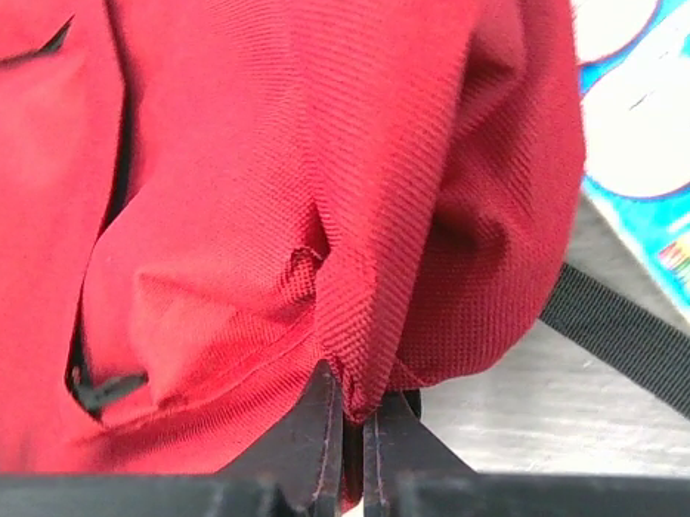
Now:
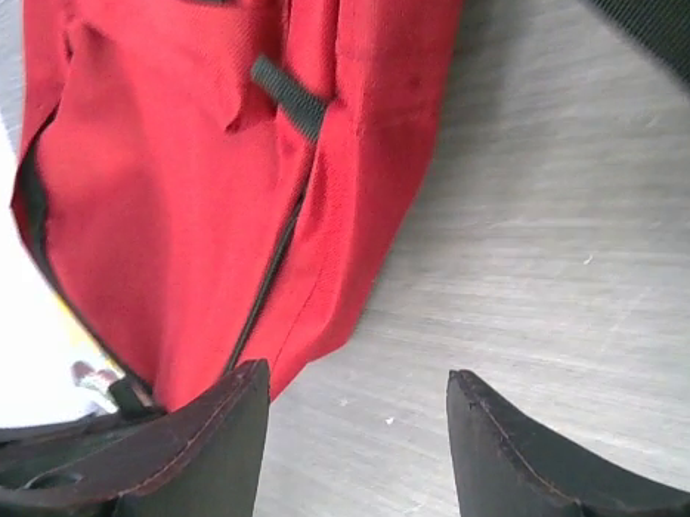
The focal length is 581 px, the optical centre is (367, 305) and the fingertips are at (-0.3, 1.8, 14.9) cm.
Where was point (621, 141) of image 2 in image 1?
[562, 373]
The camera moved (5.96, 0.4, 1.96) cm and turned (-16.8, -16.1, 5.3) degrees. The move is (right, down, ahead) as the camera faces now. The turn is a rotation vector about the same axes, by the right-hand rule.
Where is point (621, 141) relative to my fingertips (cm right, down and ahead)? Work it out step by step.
In image 1: (562, 373)
Lens distortion: small
Without the rotation = (562, 373) rotated by (16.8, 16.1, -5.3) degrees = (772, 167)
Parallax in x = 772 − 621 = 151 px
Pixels from centre = 772 − 367 = 405 px
Depth = (focal length × move right − pixels from centre × move ahead) / parallax = (581 × 5.96 − 405 × 1.96) / 151 = (3462.76 − 793.8) / 151 = 2668.96 / 151 = 17.7 cm
Right of the camera = (x − centre x) × depth / focal length = (621 − 367) × 17.7 / 581 = 7.7 cm
Down from the camera = (y − centre y) × depth / focal length = (141 − 305) × 17.7 / 581 = -5.0 cm
Offset = (right, down, depth) − fingertips = (7.7, -5.0, 17.7) − (-0.3, 1.8, 14.9) = (8.0, -6.8, 2.8) cm
If I closed now, would that point be between the fingertips? no
